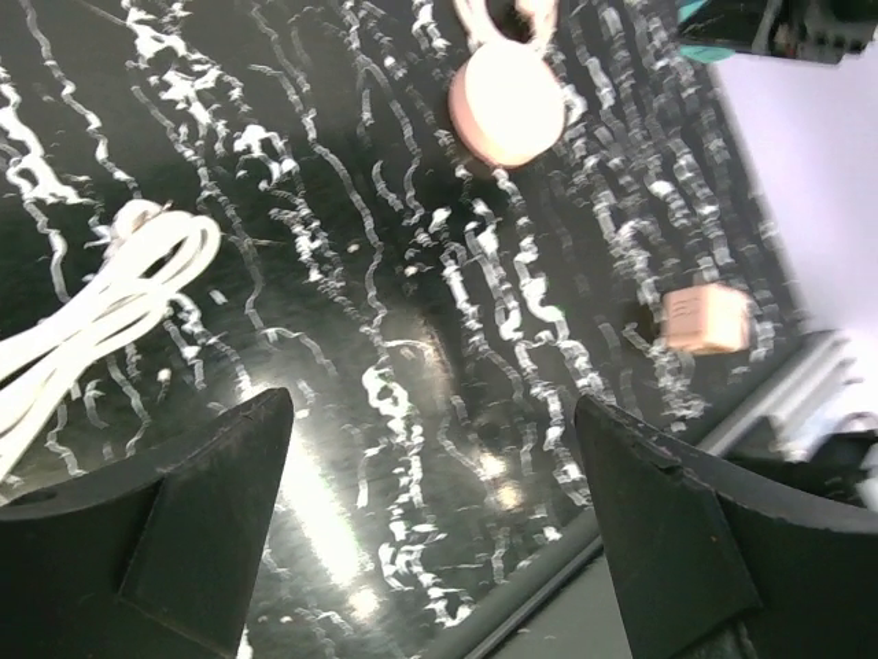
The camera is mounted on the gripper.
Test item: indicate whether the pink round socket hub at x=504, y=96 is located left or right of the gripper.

Right

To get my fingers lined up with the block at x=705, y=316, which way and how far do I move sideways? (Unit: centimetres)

Right 25.2 centimetres

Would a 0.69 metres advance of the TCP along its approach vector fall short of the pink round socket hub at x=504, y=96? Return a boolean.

False

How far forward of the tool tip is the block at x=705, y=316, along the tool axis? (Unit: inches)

10.3 inches

